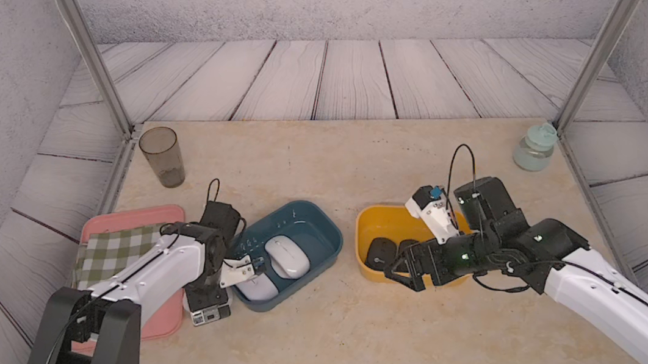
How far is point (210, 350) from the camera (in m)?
0.862
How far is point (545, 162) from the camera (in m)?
1.137
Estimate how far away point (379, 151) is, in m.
1.192
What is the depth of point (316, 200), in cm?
107.6
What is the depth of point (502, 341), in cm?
86.6
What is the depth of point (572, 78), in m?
1.165
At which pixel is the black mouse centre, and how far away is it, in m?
(381, 252), 0.960 m
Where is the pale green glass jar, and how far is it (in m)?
(531, 153), 1.091 m
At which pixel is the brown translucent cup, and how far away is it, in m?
(158, 145), 1.025 m
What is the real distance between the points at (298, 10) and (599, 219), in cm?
86.0
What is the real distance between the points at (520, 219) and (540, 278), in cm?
9.4
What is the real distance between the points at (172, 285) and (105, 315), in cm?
10.4
